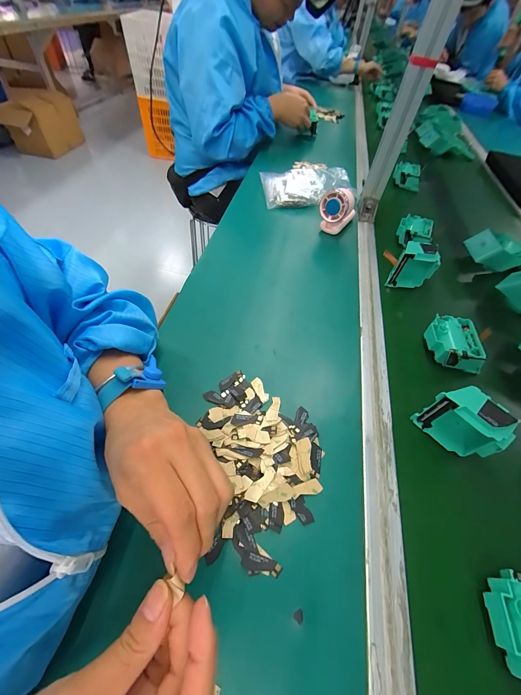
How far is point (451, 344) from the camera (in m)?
0.398
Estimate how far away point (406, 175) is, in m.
0.764
